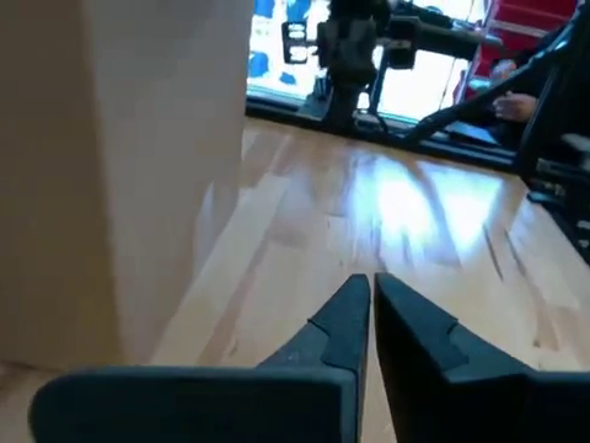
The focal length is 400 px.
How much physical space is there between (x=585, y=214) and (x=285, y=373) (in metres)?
0.896

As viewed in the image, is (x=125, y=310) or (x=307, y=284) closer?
(x=125, y=310)

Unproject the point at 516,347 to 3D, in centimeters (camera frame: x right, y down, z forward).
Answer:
(19.8, 11.3, 33.5)

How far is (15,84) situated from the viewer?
0.155 meters

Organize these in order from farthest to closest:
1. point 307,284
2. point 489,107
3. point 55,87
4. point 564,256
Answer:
1. point 489,107
2. point 564,256
3. point 307,284
4. point 55,87

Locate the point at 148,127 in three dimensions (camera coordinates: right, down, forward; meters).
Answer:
(-0.071, -0.046, 0.201)

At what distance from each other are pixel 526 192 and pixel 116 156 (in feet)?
2.221

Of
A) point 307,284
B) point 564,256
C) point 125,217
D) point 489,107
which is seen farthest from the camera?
point 489,107

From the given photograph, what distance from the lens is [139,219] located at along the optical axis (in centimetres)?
21.5

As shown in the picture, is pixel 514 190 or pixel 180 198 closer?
pixel 180 198

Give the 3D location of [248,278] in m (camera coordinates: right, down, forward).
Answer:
(-0.040, 0.051, 0.363)

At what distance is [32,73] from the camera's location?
0.501ft

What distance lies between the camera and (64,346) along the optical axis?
238 millimetres

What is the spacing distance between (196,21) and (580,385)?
246mm

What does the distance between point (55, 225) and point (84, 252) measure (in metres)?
0.017

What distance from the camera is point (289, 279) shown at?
37.1 cm

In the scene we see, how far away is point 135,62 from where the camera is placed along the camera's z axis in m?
0.176

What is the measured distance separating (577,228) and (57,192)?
0.870 metres

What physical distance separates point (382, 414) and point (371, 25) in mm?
455

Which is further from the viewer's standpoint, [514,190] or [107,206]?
[514,190]

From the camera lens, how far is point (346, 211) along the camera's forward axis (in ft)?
1.636

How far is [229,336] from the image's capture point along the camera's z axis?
0.304 m

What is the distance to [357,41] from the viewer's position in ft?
1.657
